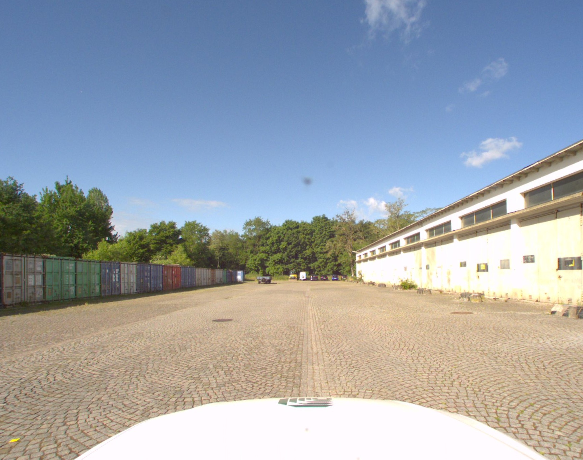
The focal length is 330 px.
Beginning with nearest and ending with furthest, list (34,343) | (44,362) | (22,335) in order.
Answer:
(44,362) < (34,343) < (22,335)

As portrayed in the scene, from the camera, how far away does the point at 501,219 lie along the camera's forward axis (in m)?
15.9

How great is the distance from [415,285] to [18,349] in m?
25.1

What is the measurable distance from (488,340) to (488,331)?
1.15 metres

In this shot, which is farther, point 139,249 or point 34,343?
point 139,249

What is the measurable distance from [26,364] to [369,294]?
20.2 meters

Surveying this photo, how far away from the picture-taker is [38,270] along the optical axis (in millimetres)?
17279

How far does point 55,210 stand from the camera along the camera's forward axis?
4853 cm

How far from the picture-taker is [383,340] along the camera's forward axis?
6.78m

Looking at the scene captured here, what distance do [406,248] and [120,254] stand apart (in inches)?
1135

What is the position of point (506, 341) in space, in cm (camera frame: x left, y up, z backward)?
(-430, -220, -619)

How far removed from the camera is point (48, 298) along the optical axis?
17.7 metres

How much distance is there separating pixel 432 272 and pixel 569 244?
44.5 feet

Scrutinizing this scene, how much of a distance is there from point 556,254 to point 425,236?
14.0 metres

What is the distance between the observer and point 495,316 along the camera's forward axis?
31.5ft

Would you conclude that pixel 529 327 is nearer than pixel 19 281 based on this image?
Yes

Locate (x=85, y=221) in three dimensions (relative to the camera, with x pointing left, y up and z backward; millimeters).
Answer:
(30062, 1002, -49561)

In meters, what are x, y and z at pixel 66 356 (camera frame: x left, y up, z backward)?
(4.33, -2.41, -6.17)

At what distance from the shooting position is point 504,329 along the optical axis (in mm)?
7462

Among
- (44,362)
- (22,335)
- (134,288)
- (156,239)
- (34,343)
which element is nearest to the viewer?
(44,362)

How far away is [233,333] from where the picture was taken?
8320 mm

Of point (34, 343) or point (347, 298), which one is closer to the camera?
point (34, 343)

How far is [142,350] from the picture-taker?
6.50 metres
